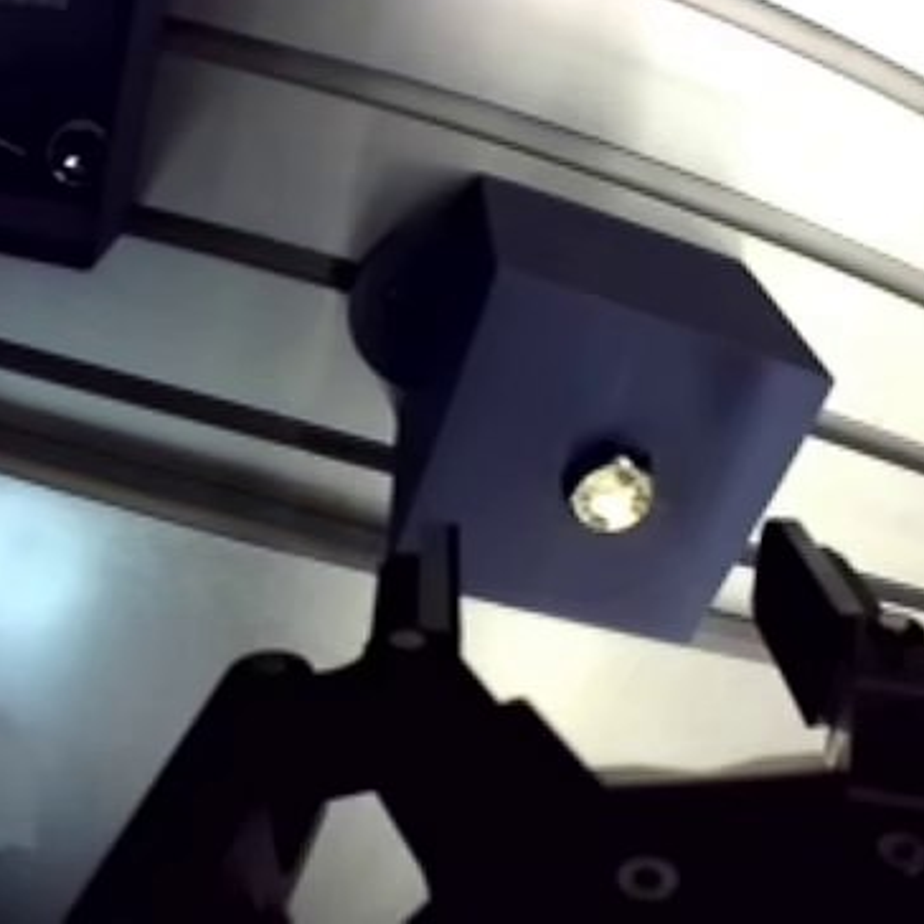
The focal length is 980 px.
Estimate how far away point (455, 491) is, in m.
0.200
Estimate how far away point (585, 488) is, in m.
0.196
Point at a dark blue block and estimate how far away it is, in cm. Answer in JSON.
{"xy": [574, 338], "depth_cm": 18.4}
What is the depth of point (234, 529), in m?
0.279
